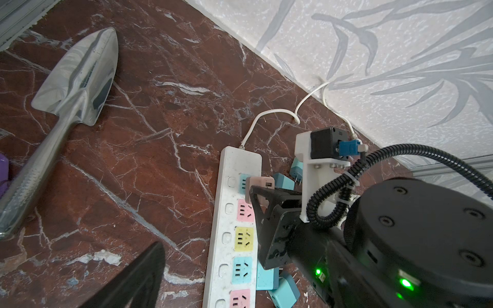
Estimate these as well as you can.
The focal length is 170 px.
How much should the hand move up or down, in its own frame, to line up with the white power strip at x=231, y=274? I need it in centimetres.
Move 18.8 centimetres down.

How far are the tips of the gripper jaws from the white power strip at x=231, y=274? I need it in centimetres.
I estimate 21.2 centimetres.

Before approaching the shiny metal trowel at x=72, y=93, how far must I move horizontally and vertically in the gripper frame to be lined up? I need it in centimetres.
Shift 24.0 centimetres left and 4.9 centimetres up.

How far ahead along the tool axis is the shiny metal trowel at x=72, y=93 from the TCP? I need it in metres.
0.187 metres.

